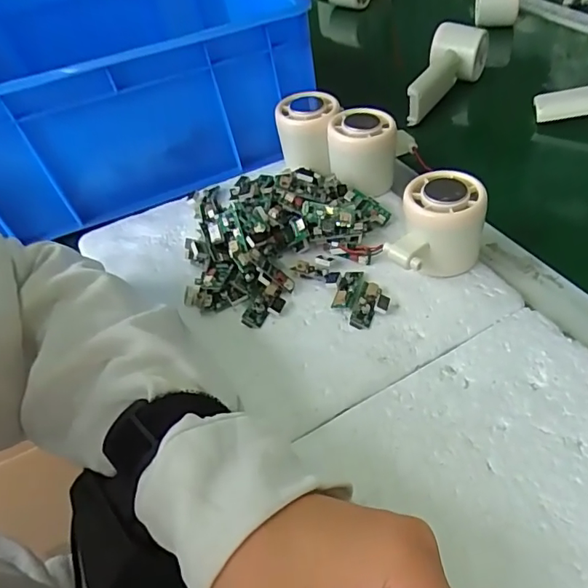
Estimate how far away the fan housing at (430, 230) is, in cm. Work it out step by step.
Opposite edges: (435, 170), (436, 277)
Actual size ≈ 7.5 cm
Apparent size = √((436 − 435)² + (277 − 170)²) = 107 px
Focal length ≈ 500 px
Depth = focal length × actual size ÷ apparent size = 500 × 7.5 ÷ 107 = 35.0 cm
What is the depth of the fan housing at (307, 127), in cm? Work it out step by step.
Opposite edges: (315, 90), (315, 172)
Actual size ≈ 7.3 cm
Apparent size = 172 − 90 = 82 px
Depth = focal length × actual size ÷ apparent size = 500 × 7.3 ÷ 82 = 44.5 cm
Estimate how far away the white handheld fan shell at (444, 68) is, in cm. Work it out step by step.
Opposite edges: (463, 24), (413, 126)
Actual size ≈ 12.6 cm
Apparent size = √((463 − 413)² + (126 − 24)²) = 114 px
Depth = focal length × actual size ÷ apparent size = 500 × 12.6 ÷ 114 = 55.3 cm
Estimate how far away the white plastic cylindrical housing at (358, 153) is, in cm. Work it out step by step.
Opposite edges: (365, 107), (366, 195)
Actual size ≈ 7.4 cm
Apparent size = √((366 − 365)² + (195 − 107)²) = 88 px
Depth = focal length × actual size ÷ apparent size = 500 × 7.4 ÷ 88 = 42.0 cm
